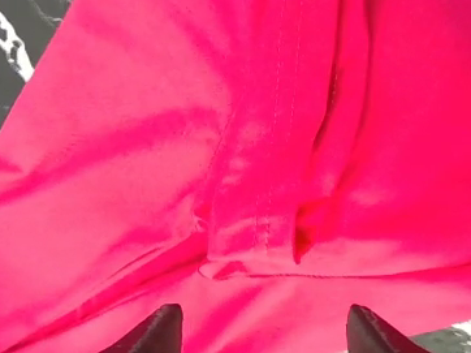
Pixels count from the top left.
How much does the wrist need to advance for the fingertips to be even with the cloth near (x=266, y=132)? Roughly 9.1 cm.
